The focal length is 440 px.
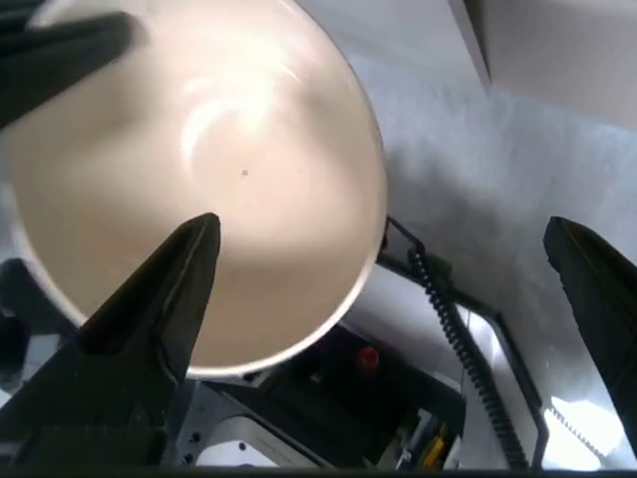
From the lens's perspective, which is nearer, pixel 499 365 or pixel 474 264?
pixel 499 365

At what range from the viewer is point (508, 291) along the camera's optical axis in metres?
0.699

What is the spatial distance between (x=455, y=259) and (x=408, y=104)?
28.5 centimetres

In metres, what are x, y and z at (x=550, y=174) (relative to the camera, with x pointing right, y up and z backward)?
(0.362, 0.101, -0.651)

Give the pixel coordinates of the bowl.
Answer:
(197, 186)

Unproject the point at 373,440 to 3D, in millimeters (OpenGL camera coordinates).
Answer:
(78, -284, -608)

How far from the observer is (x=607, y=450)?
64.5 centimetres

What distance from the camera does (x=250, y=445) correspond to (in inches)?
23.87

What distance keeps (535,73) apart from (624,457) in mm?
584

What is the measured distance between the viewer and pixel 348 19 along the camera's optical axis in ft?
1.587

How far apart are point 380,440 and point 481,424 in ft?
0.536

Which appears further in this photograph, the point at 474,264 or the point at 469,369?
the point at 474,264

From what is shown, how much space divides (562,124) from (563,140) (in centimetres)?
2.4

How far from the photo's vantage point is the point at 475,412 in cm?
50.2

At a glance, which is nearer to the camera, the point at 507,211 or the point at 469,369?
the point at 469,369

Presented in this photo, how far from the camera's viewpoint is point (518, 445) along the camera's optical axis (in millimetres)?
485

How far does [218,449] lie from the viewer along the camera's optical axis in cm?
63.4

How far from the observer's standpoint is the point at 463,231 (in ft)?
2.386
